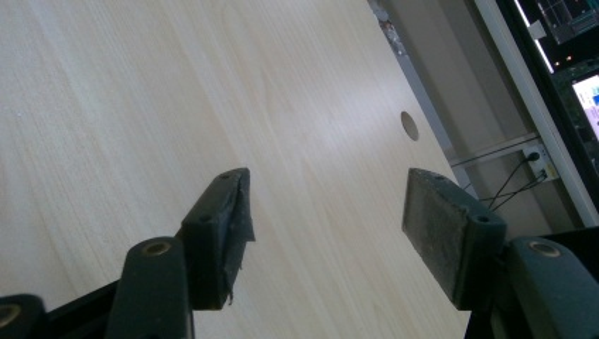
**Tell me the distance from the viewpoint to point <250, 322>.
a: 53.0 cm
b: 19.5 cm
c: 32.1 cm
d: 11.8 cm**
b

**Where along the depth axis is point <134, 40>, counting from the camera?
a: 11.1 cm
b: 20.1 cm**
b

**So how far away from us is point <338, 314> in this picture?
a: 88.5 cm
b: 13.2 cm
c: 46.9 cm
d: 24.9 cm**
d

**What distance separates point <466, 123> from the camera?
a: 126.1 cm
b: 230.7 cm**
a

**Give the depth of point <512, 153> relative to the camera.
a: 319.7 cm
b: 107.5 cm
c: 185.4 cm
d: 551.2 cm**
b

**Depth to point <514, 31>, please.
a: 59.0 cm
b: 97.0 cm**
b

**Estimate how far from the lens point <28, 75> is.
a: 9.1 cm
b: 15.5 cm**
b

